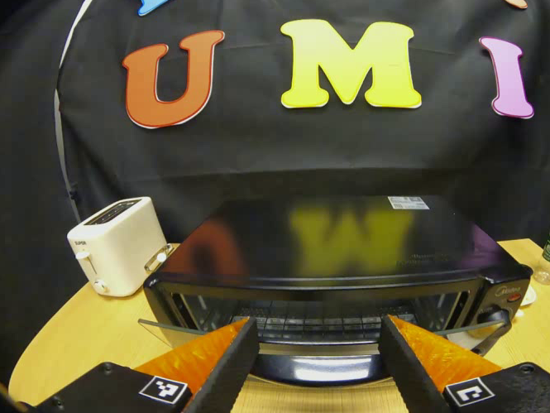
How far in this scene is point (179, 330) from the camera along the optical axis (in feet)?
0.47

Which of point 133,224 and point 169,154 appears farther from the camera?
point 169,154

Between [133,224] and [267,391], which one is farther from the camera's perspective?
[133,224]

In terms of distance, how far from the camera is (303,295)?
161mm

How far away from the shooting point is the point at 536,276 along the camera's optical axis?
0.29 metres

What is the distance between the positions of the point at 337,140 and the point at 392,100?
0.17m

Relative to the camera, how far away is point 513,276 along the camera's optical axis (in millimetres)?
129

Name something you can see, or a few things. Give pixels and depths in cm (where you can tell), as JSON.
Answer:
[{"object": "white toaster", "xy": [118, 245], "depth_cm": 41.1}, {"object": "door handle", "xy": [317, 367]}, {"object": "wire rack", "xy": [313, 323]}, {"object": "black electric oven", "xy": [337, 247], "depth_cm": 20.7}]

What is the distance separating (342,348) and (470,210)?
2.054 feet

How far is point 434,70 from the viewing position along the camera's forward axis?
1.535 ft

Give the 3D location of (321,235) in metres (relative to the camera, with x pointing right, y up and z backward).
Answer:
(0.041, -0.029, -0.233)

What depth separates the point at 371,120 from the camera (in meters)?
0.53

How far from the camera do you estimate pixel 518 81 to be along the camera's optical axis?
15.57 inches

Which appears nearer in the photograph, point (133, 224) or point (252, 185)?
point (133, 224)

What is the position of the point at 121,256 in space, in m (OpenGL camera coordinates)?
(-0.282, -0.096, -0.414)

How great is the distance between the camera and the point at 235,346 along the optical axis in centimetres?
10.9

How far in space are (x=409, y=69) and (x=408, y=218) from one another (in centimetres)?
47.8

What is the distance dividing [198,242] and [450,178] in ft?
1.90
